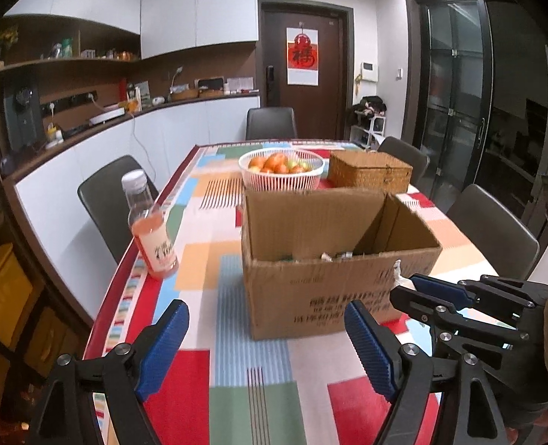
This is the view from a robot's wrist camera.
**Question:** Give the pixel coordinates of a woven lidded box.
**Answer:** (370, 170)

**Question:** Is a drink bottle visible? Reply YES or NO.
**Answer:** YES

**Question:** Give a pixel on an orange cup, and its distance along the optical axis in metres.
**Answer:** not visible

